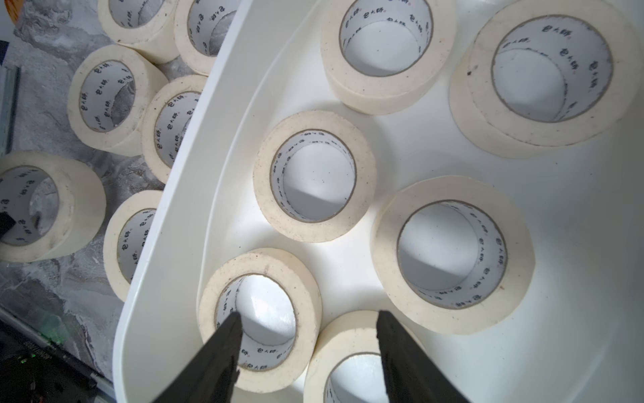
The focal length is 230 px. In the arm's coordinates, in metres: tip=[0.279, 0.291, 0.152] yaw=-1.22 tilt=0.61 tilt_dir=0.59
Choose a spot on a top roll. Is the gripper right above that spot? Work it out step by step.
Top roll: at (372, 94)
Where the gripper would land: (334, 267)
Gap right in the picture ≈ 0.038 m
Gap up in the picture ≈ 0.151 m
Picture right, in the arm's axes = (cos(yaw), sin(yaw)) = (cos(-1.22), sin(-1.22)) = (0.344, -0.939)
Picture up, in the arm's axes = (-sin(yaw), cos(yaw)) = (0.939, 0.344)
Move = gap right × picture right + gap up × picture up = 0.038 × (0.344, -0.939) + 0.151 × (0.939, 0.344) = (0.155, 0.016) m
Goal = tip + move = (0.279, 0.291) + (0.155, 0.016) = (0.434, 0.307) m
Distance to move = √(0.155² + 0.016²) = 0.156 m
Lined up (within 0.02 m)? 0.156 ≥ 0.02, so no
